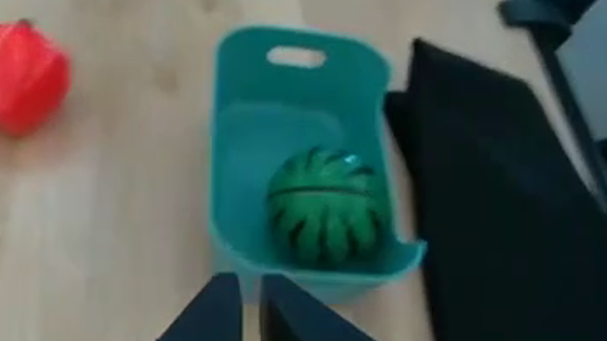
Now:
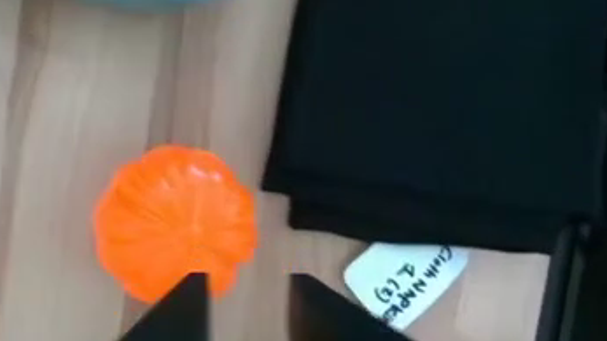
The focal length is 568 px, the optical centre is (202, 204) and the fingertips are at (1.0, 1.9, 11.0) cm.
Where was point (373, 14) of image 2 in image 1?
[478, 281]
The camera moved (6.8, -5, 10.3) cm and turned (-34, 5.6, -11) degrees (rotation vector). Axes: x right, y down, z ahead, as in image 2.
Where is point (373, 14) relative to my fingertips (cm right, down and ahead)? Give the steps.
In image 1: (478, 281)
Lens distortion: small
With the camera's turn undone = (478, 281) rotated by (34, -5.6, 11) degrees = (442, -19)
Shift in x = 442 − 373 = 69 px
Pixels from centre = 442 − 202 = 240 px
Depth = (focal length × move right − pixels from centre × move ahead) / shift = (568 × 6.8 − 240 × 10.3) / 69 = (3862.4 − 2472) / 69 = 1390.4 / 69 = 20.2 cm
Right of the camera = (x − centre x) × depth / focal length = (373 − 202) × 20.2 / 568 = 6.1 cm
Down from the camera = (y − centre y) × depth / focal length = (14 − 204) × 20.2 / 568 = -6.8 cm
From the fingertips = (right, down, depth) − fingertips = (6.1, -6.8, 20.2) − (1.0, 1.9, 11.0) = (5.1, -8.7, 9.2) cm
Would closing now pinch that exact spot? no
